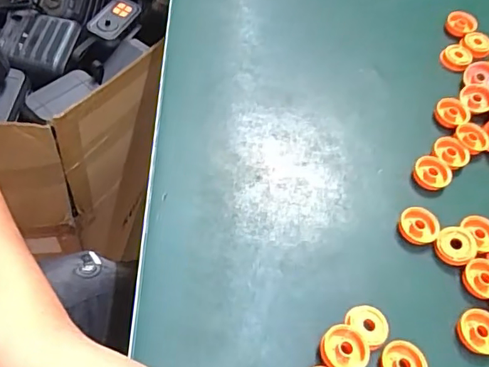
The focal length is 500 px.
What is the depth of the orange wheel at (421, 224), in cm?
34.8
